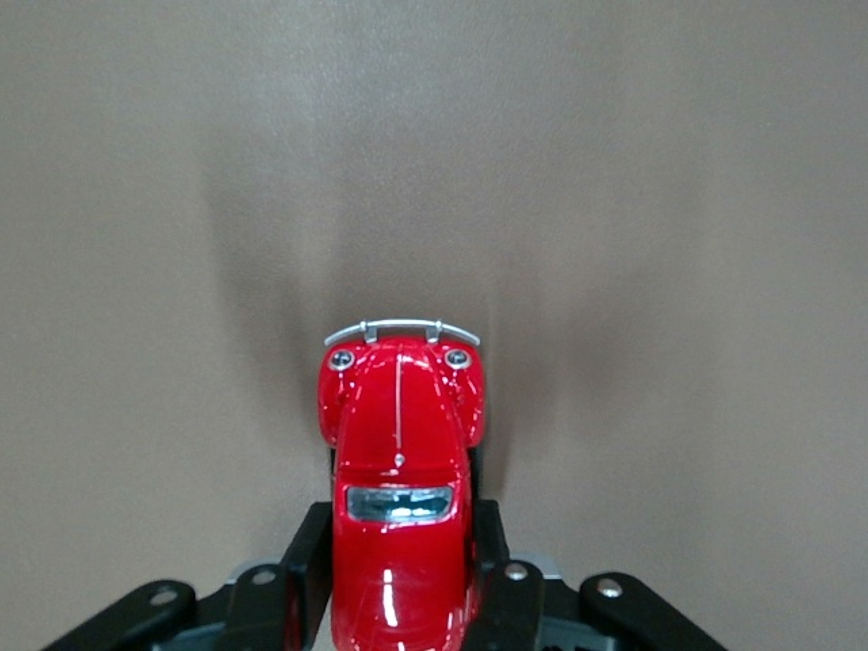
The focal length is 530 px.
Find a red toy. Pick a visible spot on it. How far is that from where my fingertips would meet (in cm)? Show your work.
Where the fingertips would meet: at (405, 530), depth ~ 16.4 cm
Red toy: at (402, 389), depth ~ 13.0 cm
Ahead = object depth - fingertip depth = 13.0 - 16.4 = -3.4 cm
Right of the fingertips ~ 0.1 cm
Down from the fingertips ~ -4.8 cm
Distance = sqrt(ahead**2 + right**2 + down**2) = sqrt((-3.4)**2 + 0.1**2 + (-4.8)**2) = 5.9 cm
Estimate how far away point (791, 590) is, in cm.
17.2
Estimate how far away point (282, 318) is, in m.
0.153
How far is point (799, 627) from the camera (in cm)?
17.5
